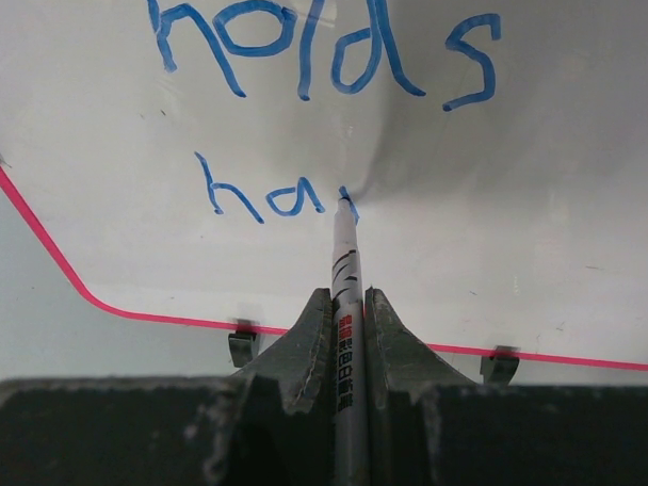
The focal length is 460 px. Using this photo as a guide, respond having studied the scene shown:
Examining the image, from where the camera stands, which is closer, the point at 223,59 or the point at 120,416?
the point at 120,416

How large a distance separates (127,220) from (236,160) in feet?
0.229

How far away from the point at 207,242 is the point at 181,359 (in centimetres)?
11.9

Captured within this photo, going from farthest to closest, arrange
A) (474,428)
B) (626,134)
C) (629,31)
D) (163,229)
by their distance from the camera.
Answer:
1. (163,229)
2. (626,134)
3. (629,31)
4. (474,428)

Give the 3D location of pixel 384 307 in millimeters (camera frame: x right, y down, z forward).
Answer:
(16, 17, 119)

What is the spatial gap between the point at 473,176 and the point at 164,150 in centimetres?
11.8

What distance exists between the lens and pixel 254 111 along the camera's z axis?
160mm

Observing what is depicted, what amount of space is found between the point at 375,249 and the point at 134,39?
12.2cm

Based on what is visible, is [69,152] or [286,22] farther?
[69,152]

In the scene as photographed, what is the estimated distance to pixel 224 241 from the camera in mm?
218

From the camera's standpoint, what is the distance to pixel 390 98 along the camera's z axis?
0.488 feet

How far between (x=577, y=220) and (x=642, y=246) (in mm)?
34

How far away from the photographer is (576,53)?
0.129 metres

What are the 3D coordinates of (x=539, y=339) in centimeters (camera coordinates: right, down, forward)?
(11.9, 5.3, 24.4)

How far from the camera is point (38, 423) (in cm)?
3.3

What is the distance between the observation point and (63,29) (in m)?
0.148

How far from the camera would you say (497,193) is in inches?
6.77

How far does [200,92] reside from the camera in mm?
158

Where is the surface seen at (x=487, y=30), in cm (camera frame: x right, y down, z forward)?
(4.7, -6.1, 12.8)

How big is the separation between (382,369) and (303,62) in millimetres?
103

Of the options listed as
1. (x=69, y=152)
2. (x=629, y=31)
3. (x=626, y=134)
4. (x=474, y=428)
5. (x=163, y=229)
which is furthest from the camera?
(x=163, y=229)

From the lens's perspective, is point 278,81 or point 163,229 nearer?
point 278,81

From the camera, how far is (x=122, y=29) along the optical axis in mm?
145
